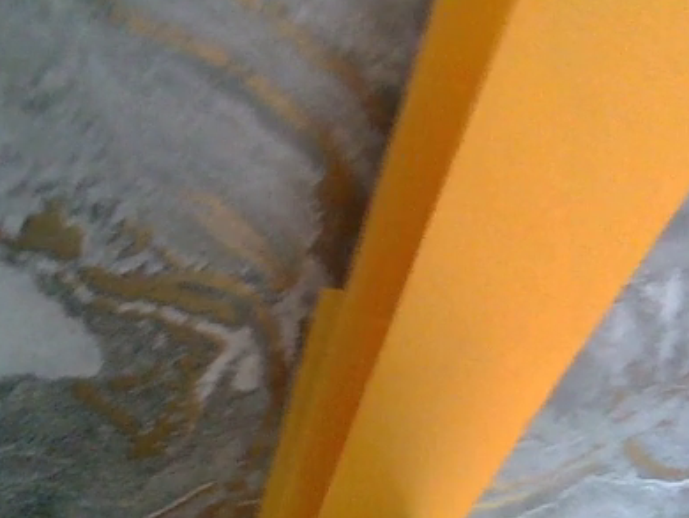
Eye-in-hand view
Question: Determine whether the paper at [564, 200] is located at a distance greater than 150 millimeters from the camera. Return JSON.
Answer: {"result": false}

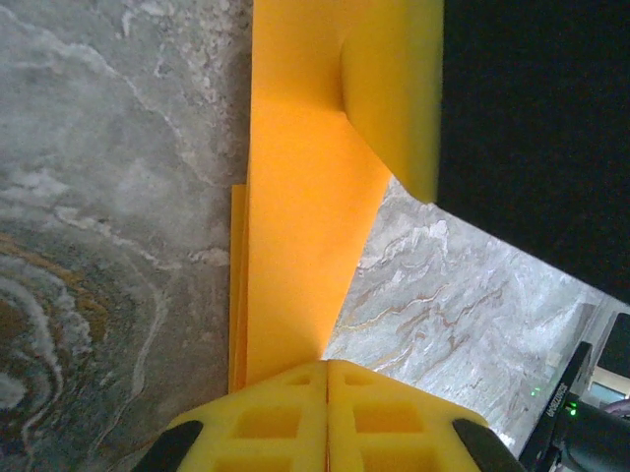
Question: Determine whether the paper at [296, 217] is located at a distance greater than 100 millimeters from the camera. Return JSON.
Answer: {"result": false}

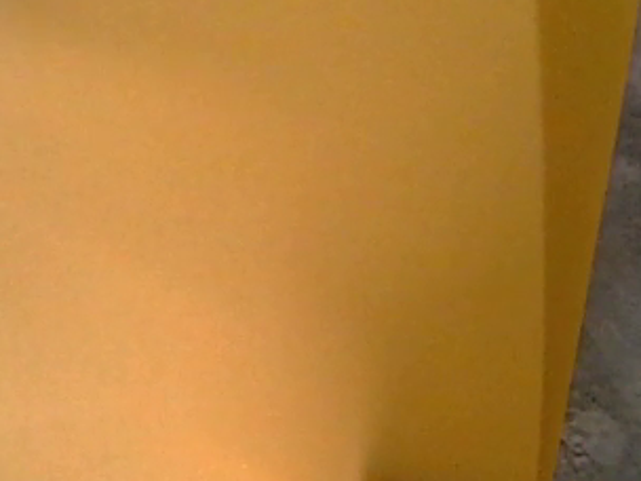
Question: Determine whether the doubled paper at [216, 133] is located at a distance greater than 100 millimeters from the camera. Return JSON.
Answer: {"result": false}

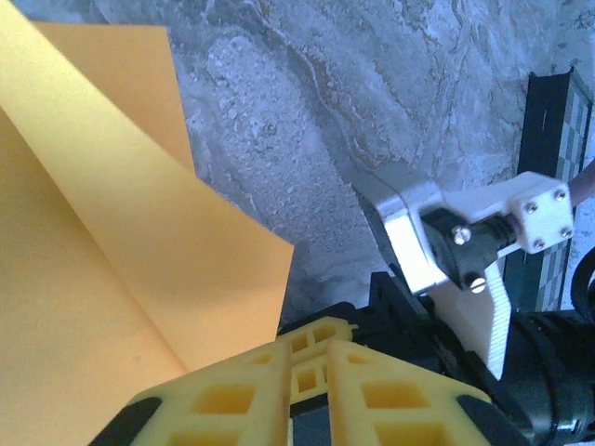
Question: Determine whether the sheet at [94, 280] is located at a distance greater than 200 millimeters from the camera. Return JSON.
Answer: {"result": false}

